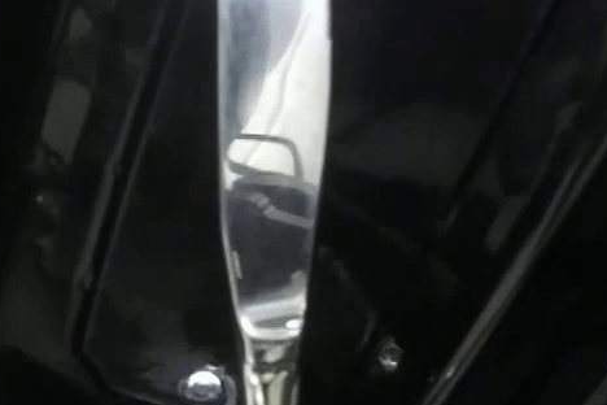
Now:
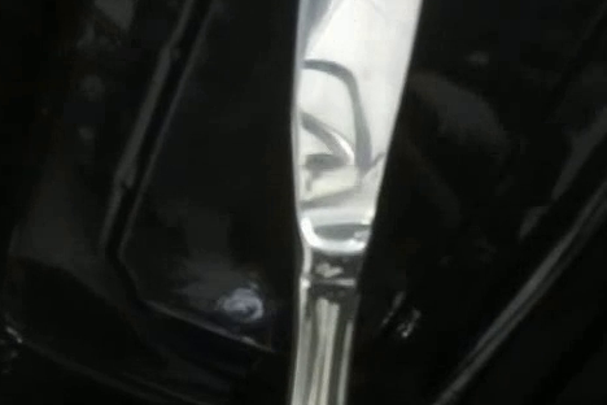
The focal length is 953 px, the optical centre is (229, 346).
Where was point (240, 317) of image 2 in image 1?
[200, 396]
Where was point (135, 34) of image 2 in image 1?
[81, 153]
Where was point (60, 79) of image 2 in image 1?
[15, 199]
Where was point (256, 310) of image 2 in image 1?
[214, 389]
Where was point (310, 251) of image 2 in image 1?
[250, 340]
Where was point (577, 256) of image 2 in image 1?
[503, 318]
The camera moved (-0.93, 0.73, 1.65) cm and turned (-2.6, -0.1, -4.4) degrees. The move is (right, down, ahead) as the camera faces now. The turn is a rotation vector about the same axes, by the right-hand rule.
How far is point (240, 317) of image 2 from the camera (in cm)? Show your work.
In image 1: (200, 396)
Lens distortion: small
Corrected for the turn = (200, 396) rotated by (2.6, 0.1, 4.4) degrees = (200, 350)
Shift in x = 200 − 240 = -40 px
Pixels from centre = 200 − 229 = -29 px
Depth = (focal length × move right − pixels from centre × move ahead) / shift = (953 × (-0.93) − (-29) × 1.65) / (-40) = (-886.29 − (-47.85)) / (-40) = -838.44 / (-40) = 21.0 cm
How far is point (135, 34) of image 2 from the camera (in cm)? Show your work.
In image 1: (81, 153)
Lens distortion: small
Corrected for the turn = (81, 153) rotated by (2.6, 0.1, 4.4) degrees = (98, 97)
Shift in y = 97 − 34 = 63 px
Pixels from centre = 97 − 346 = -249 px
Depth = (focal length × move down − pixels from centre × move ahead) / shift = (953 × 0.73 − (-249) × 1.65) / 63 = (695.69 − (-410.85)) / 63 = 1106.54 / 63 = 17.6 cm
